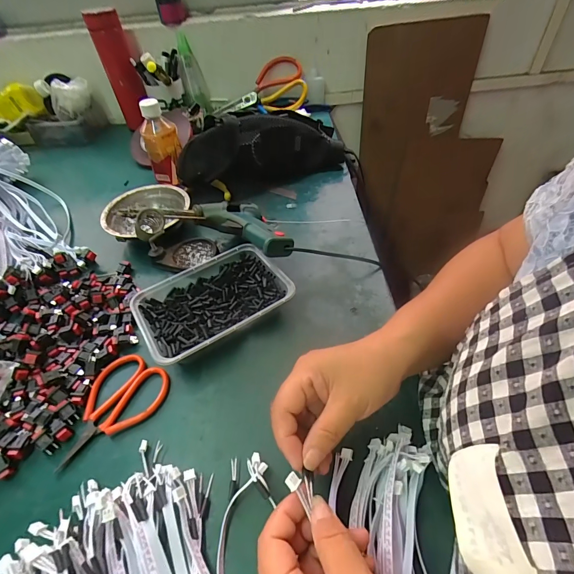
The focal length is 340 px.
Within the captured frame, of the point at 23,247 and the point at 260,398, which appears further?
the point at 23,247

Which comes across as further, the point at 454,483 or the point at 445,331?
the point at 445,331

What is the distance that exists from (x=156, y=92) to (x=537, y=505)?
81.4cm

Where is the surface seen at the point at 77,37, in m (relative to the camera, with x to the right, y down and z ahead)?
(-0.412, -0.492, 0.662)

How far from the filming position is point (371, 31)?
0.569 metres

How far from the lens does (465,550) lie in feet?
0.571

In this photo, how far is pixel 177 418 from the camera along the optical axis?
323mm

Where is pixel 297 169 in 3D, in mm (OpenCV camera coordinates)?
(19, -213, 609)

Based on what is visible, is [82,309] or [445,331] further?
[82,309]

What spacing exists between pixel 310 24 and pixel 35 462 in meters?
0.730

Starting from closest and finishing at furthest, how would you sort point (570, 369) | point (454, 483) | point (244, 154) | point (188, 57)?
point (570, 369) → point (454, 483) → point (244, 154) → point (188, 57)

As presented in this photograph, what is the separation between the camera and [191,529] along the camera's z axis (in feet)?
0.828

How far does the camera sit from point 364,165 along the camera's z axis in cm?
80.9

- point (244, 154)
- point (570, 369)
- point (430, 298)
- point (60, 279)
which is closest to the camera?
point (570, 369)

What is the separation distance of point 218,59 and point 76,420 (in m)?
0.762

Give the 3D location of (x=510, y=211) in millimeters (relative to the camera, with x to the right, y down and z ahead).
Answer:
(625, -211, 939)

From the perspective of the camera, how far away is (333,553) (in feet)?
0.621

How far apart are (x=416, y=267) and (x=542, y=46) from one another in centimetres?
57.9

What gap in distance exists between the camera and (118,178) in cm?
63.0

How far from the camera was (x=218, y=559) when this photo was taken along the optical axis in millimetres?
246

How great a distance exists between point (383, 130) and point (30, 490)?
0.855 meters

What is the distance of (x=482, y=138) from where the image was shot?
77.9 centimetres

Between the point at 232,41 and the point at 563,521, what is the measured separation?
83.8cm
